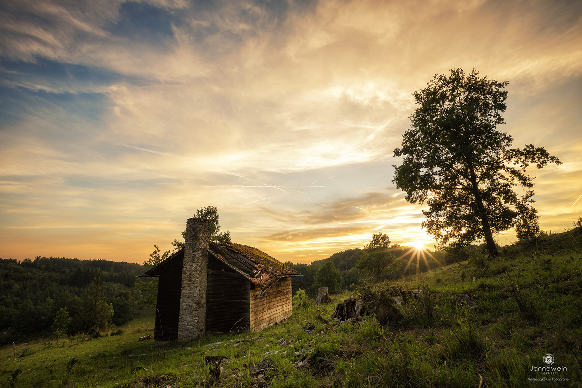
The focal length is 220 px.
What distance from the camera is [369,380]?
3.95 meters

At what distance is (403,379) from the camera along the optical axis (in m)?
3.81

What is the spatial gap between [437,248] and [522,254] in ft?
15.4

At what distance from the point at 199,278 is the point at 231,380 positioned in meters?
9.93

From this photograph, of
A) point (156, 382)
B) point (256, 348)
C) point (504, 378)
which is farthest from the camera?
point (256, 348)

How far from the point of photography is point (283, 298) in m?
19.7

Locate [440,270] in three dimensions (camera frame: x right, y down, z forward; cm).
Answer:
(1241, 634, 1852)

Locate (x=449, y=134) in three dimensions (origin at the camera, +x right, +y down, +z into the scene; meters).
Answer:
(10.84, -4.03, 15.20)

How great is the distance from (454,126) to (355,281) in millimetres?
67896

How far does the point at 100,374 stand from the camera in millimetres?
9414

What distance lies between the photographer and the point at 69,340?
25172 mm

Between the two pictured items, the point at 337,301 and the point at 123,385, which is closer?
the point at 123,385

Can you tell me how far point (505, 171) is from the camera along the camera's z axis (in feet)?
48.6

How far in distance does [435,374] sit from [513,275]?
23.9ft

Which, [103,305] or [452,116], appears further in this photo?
[103,305]

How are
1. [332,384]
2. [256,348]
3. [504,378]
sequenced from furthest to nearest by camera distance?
1. [256,348]
2. [332,384]
3. [504,378]

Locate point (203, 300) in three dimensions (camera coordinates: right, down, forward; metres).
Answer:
(-5.66, 6.87, 14.41)

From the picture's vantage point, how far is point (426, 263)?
64188 mm

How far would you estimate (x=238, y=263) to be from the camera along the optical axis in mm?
15570

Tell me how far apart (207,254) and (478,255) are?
15449 mm

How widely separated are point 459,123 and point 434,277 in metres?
10.3

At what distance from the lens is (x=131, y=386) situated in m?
6.22

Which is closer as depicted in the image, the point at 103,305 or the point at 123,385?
the point at 123,385
